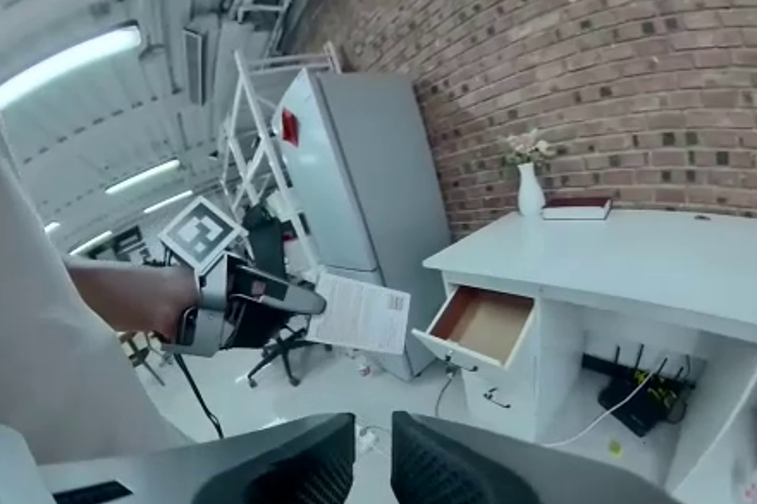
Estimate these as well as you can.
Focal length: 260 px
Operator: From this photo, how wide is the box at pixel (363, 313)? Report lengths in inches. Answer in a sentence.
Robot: The physical width of the box at pixel (363, 313) comes out to 4.5 in.
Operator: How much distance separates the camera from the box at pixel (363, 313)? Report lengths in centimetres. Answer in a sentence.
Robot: Looking through the camera, the box at pixel (363, 313) is about 33.3 cm away.
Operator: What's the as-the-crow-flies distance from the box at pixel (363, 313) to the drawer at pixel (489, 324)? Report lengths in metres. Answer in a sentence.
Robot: In the real scene, the box at pixel (363, 313) and the drawer at pixel (489, 324) are separated by 0.701 m, point to point.
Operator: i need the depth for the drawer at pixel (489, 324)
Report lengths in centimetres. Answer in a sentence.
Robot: The drawer at pixel (489, 324) appears at a camera distance of 85.8 cm.
